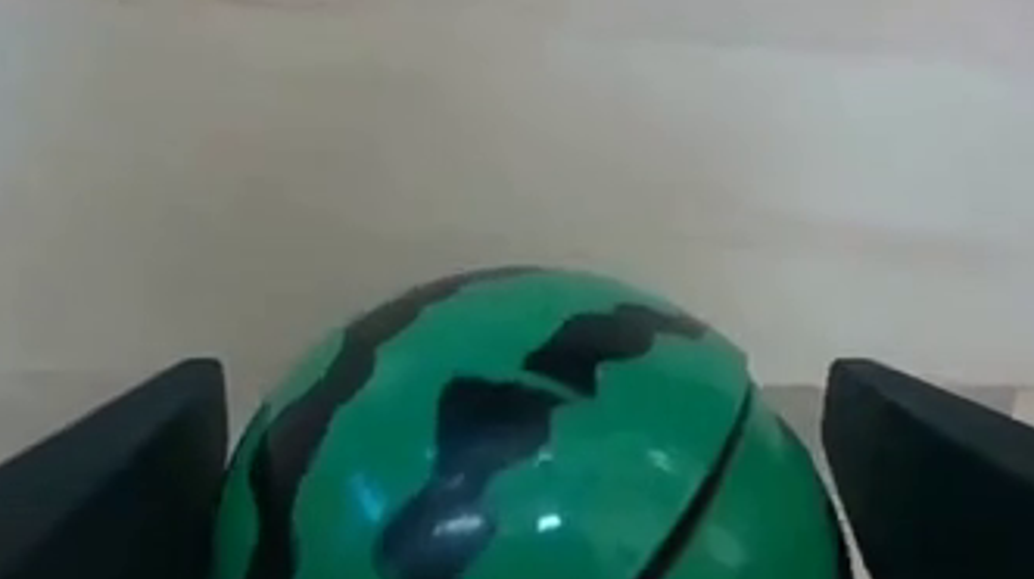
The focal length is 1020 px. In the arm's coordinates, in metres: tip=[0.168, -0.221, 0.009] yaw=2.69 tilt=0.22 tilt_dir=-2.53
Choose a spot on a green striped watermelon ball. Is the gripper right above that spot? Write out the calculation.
Green striped watermelon ball: pixel (527, 546)
Going straight down, the gripper lands at: (559, 400)
Error right in the picture ≈ -0.010 m
Error up in the picture ≈ 0.001 m
Picture right, in the arm's axes = (cos(yaw), sin(yaw)) = (cos(2.69), sin(2.69)) = (-0.900, 0.436)
Picture up, in the arm's axes = (-sin(yaw), cos(yaw)) = (-0.436, -0.900)
Move = error right × picture right + error up × picture up = -0.010 × (-0.900, 0.436) + 0.001 × (-0.436, -0.900) = (0.009, -0.005) m
New position = tip + move = (0.168, -0.221) + (0.009, -0.005) = (0.177, -0.226) m
Distance to move = √(0.009² + (-0.005)²) = 0.010 m
Lined up (within 0.02 m)? 0.010 < 0.02, so yes
